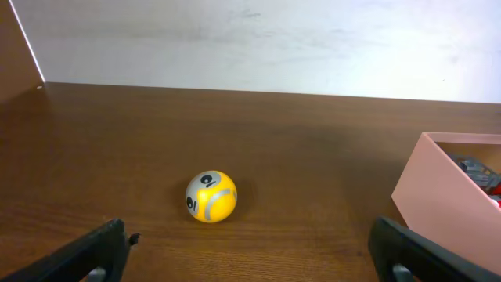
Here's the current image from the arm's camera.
Input: Q: lateral offset of the box seen at [449, 211] from the end effector's fingertips. Give it in cm. Number only. Count right as positive.
Output: 18.7
Input: If the gripper were to line up with the yellow ball seen at [211, 190], would it shift left or right?
Output: left
Input: Is the gripper going to be short of the yellow ball seen at [211, 190] even after moving 30 centimetres in the direction it points? Write 1 for yes and 0 for no.
Output: 0
